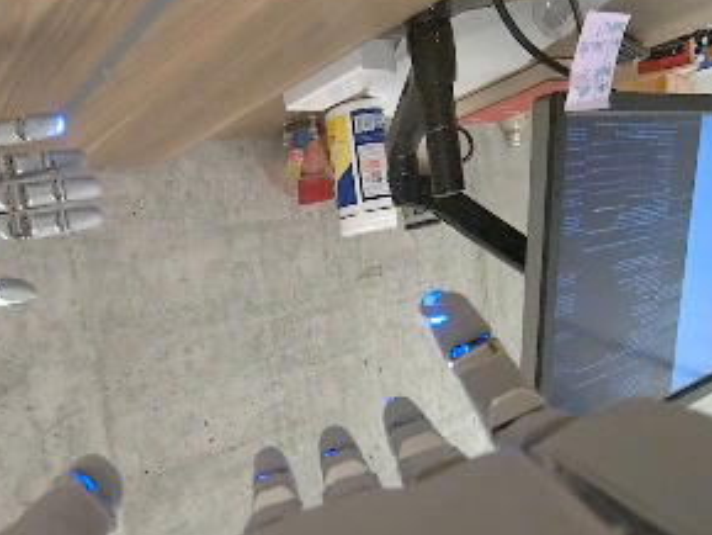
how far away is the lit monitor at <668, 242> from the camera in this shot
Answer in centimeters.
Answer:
Relative to the camera, the lit monitor at <668, 242> sits at a depth of 75.9 cm.
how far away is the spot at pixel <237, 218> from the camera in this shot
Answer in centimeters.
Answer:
Relative to the camera, the spot at pixel <237, 218> sits at a depth of 107.2 cm.
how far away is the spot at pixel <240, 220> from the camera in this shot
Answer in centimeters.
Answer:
Relative to the camera, the spot at pixel <240, 220> sits at a depth of 107.5 cm.
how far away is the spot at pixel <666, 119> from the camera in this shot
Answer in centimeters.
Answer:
Relative to the camera, the spot at pixel <666, 119> sits at a depth of 72.3 cm.
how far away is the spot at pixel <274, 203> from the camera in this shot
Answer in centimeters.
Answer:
Relative to the camera, the spot at pixel <274, 203> sits at a depth of 114.4 cm.
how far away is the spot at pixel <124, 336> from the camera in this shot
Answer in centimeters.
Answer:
Relative to the camera, the spot at pixel <124, 336> sits at a depth of 87.1 cm.
